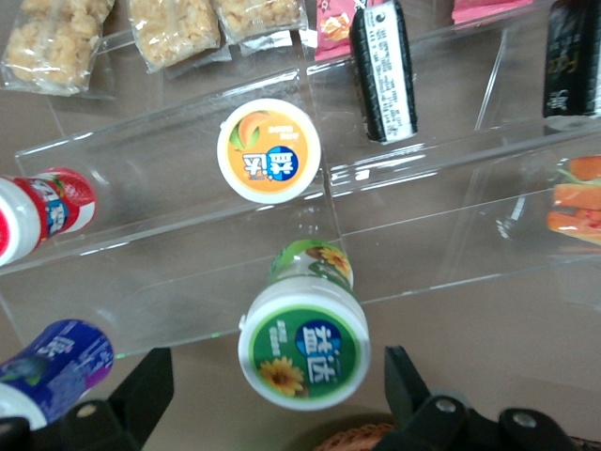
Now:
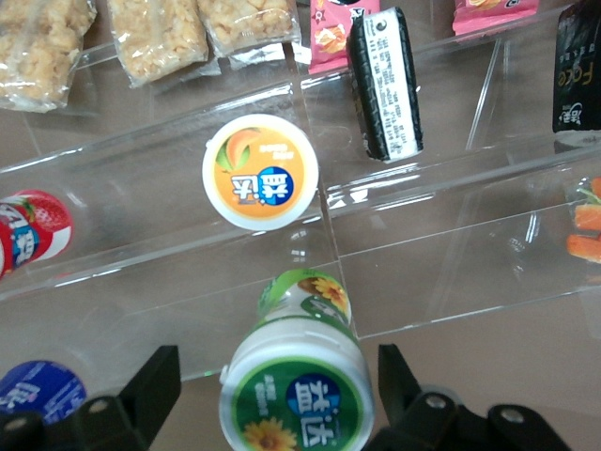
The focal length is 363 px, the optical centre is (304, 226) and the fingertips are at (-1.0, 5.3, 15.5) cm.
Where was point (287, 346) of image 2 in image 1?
[297, 297]
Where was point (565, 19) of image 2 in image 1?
[556, 9]
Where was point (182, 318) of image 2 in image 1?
[198, 285]
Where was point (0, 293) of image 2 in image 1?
[37, 259]
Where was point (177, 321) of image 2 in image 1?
[193, 287]
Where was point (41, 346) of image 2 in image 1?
[73, 306]
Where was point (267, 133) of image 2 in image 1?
[275, 116]
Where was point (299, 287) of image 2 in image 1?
[306, 253]
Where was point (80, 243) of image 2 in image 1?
[103, 218]
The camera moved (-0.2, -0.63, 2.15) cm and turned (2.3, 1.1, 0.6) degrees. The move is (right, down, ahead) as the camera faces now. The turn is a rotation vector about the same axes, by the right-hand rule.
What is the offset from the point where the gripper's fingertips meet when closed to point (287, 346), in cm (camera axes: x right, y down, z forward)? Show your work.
Match in image 1: (297, 297)
Lens distortion: small
With the camera's turn undone = (297, 297) rotated by (-2.3, -1.1, -0.6) degrees = (291, 312)
Shift in y = 312 - 346 = -34 px
Pixels from centre = 312 - 226 = 86 px
Depth = (focal length * move down - pixels from centre * move ahead) / shift = (363 * (-0.63) - 86 * 2.15) / (-34) = (-228.69 - 184.9) / (-34) = -413.59 / (-34) = 12.2 cm
Right of the camera = (x - centre x) * depth / focal length = (287 - 304) * 12.2 / 363 = -0.6 cm
Down from the camera = (y - centre y) * depth / focal length = (346 - 226) * 12.2 / 363 = 4.0 cm
Offset = (right, down, depth) - fingertips = (-0.6, 4.0, 12.2) - (-1.0, 5.3, 15.5) = (0.4, -1.3, -3.3) cm
Would closing now pinch that exact spot? maybe
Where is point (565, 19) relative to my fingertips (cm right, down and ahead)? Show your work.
Match in image 1: (556, 9)
Lens distortion: small
With the camera's turn undone = (556, 9) rotated by (-2.3, -1.1, -0.6) degrees = (538, 28)
Shift in x = 538 - 565 = -27 px
Pixels from centre = 538 - 304 = 234 px
Depth = (focal length * move right - pixels from centre * move ahead) / shift = (363 * (-0.2) - 234 * 2.15) / (-27) = (-72.6 - 503.1) / (-27) = -575.7 / (-27) = 21.3 cm
Right of the camera: about 15.5 cm
Down from the camera: about -12.3 cm
Offset = (right, down, depth) - fingertips = (15.5, -12.3, 21.3) - (-1.0, 5.3, 15.5) = (16.5, -17.6, 5.8) cm
Would closing now pinch that exact spot? no
